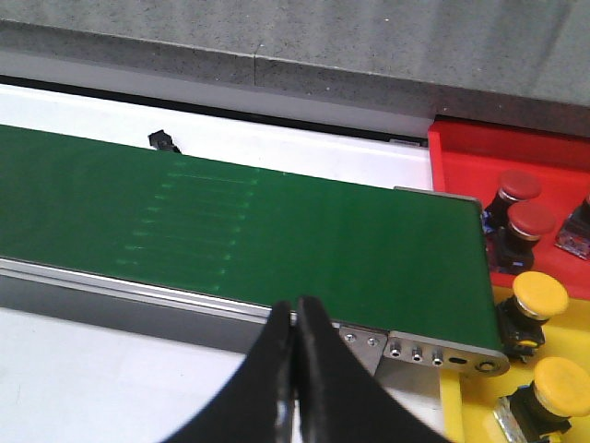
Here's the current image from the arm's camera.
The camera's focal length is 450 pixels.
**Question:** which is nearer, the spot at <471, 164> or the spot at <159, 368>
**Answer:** the spot at <159, 368>

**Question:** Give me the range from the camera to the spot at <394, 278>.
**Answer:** 0.341 m

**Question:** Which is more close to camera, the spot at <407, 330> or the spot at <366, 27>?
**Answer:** the spot at <407, 330>

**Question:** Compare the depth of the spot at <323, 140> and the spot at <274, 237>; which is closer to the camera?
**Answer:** the spot at <274, 237>

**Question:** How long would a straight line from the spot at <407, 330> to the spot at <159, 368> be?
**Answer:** 0.190 m

